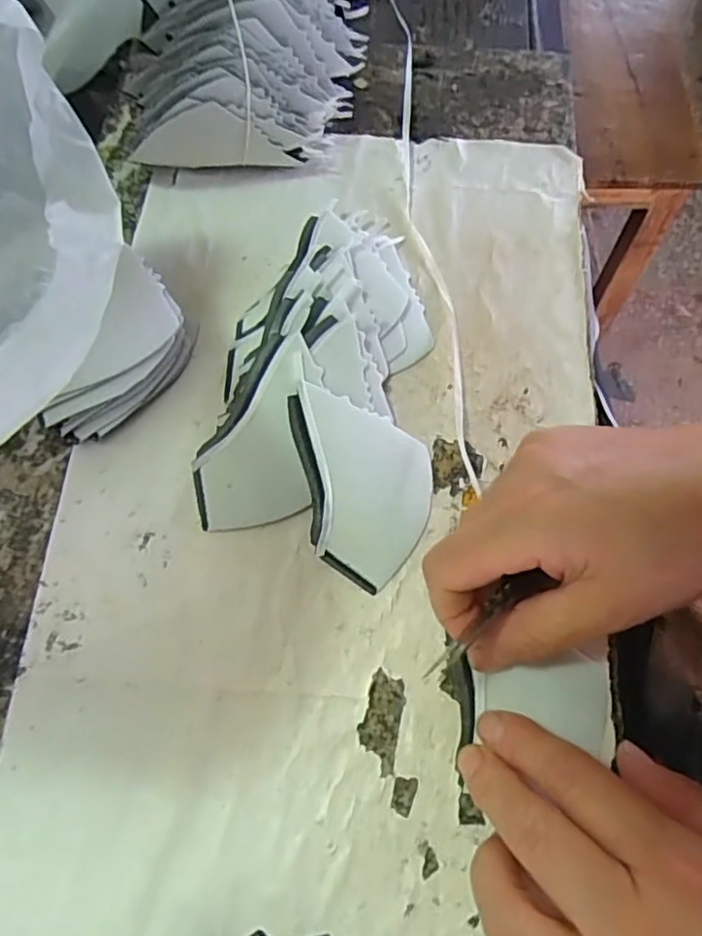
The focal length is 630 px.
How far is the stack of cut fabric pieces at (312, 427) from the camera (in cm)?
31.2
